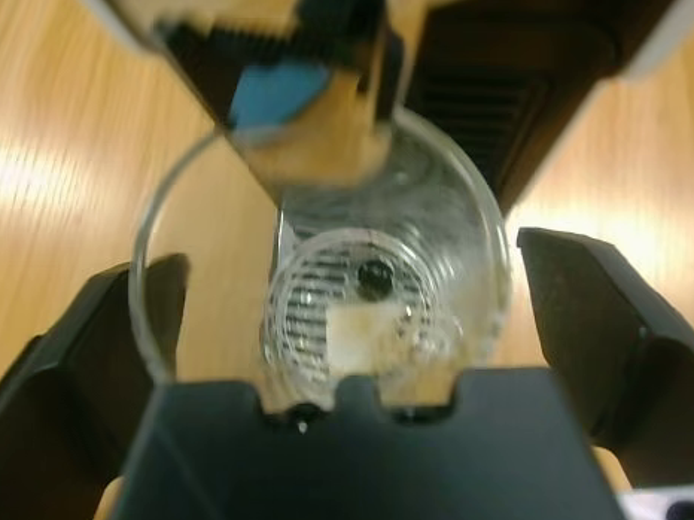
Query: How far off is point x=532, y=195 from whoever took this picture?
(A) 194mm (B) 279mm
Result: A
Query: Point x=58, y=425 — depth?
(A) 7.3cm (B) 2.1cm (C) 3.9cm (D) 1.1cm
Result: A
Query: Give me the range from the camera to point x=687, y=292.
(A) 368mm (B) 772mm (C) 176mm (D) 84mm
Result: C
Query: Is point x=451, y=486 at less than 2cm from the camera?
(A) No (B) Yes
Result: A
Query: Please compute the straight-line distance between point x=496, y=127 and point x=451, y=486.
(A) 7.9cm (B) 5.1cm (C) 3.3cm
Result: A
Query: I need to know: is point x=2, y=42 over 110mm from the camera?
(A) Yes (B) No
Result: A
